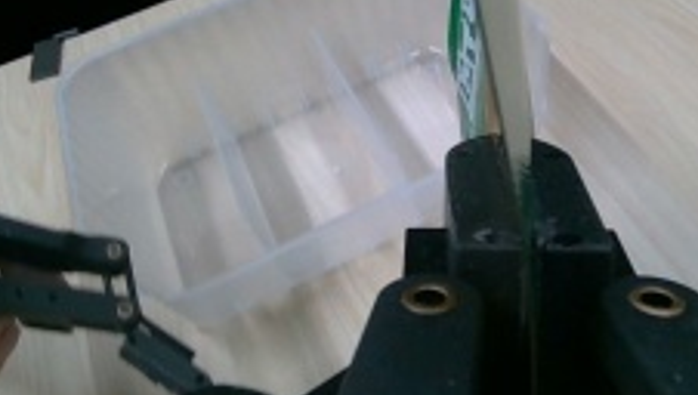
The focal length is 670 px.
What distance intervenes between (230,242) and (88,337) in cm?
8.7

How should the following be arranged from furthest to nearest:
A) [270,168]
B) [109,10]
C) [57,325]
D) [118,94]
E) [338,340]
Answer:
[109,10]
[270,168]
[118,94]
[338,340]
[57,325]

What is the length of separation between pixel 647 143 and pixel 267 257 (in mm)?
225

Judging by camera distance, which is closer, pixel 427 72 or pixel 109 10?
pixel 427 72

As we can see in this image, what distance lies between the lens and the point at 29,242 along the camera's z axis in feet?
0.820

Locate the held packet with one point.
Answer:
(489, 13)

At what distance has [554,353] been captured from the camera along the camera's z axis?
76 millimetres

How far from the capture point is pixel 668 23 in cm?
42.7

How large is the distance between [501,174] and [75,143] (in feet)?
0.994

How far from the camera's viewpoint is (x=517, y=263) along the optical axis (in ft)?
0.247

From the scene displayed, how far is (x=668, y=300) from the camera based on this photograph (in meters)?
0.068

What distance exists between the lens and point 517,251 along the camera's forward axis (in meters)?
0.075

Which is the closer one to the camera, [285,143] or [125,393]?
[125,393]

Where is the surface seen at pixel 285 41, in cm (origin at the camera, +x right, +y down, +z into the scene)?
(-3.8, -9.6, 41.1)

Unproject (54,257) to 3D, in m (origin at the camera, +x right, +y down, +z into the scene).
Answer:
(-0.102, 0.020, 0.253)

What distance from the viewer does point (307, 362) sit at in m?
0.349

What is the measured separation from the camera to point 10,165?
480 millimetres

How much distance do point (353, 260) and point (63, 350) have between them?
16.0cm
